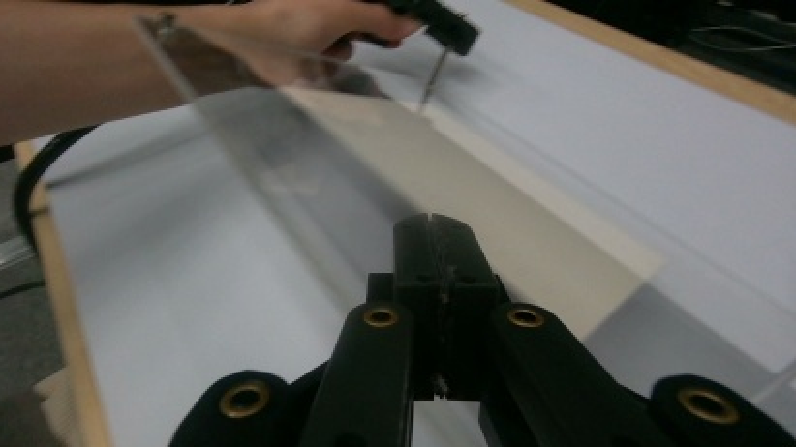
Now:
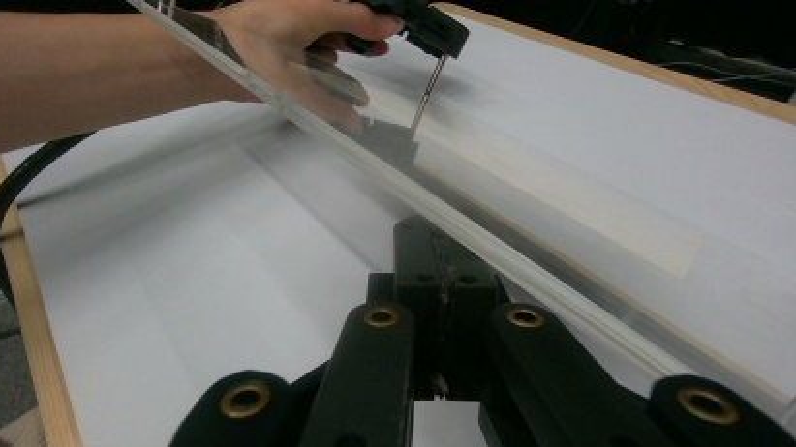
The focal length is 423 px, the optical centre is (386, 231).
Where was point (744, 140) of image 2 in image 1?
[746, 145]
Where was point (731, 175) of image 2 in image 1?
[723, 183]
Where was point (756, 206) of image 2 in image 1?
[741, 217]
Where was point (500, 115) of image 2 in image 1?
[503, 107]
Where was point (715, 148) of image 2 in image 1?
[714, 152]
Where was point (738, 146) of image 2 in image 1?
[739, 151]
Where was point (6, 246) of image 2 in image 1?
[35, 222]
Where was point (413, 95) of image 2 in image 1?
[419, 82]
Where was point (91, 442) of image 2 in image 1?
[111, 407]
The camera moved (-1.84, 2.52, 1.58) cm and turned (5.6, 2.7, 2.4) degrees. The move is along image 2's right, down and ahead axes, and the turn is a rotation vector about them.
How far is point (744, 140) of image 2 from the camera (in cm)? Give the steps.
Same point in image 1: (746, 145)
Lens distortion: small
Corrected for the turn = (746, 145) rotated by (-5.6, -2.7, -2.4) degrees = (705, 176)
Disparity in x = 705 - 744 = -39 px
Pixels from centre = 705 - 386 = 319 px
Depth = (focal length · move right - pixels from centre · move ahead) / disparity = (423 · (-1.84) - 319 · 1.58) / (-39) = (-778.32 - 504.02) / (-39) = -1282.34 / (-39) = 32.9 cm
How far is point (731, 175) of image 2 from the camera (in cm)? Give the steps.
Same point in image 1: (723, 183)
Lens distortion: small
Corrected for the turn = (723, 183) rotated by (-5.6, -2.7, -2.4) degrees = (688, 212)
Disparity in x = 688 - 731 = -43 px
Pixels from centre = 688 - 386 = 302 px
Depth = (focal length · move right - pixels from centre · move ahead) / disparity = (423 · (-1.84) - 302 · 1.58) / (-43) = (-778.32 - 477.16) / (-43) = -1255.48 / (-43) = 29.2 cm
